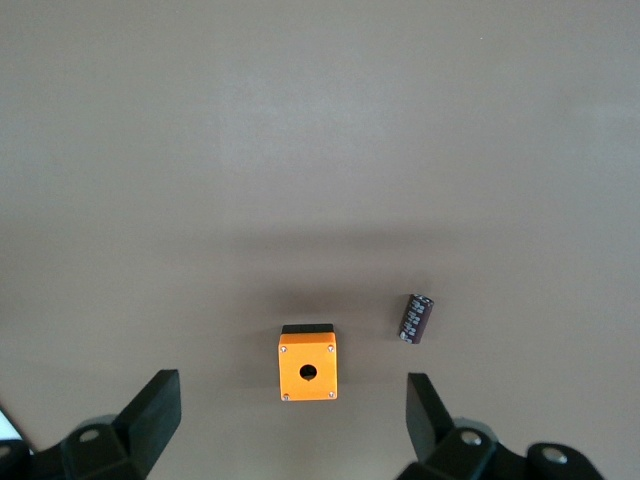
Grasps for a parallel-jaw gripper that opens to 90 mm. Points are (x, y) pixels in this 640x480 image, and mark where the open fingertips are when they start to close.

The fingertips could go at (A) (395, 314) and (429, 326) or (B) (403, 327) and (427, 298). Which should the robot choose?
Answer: A

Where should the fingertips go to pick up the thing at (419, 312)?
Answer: [[397, 312], [429, 321]]

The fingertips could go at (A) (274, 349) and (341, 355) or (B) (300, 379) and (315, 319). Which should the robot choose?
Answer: A

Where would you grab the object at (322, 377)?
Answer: [[274, 361], [342, 359]]

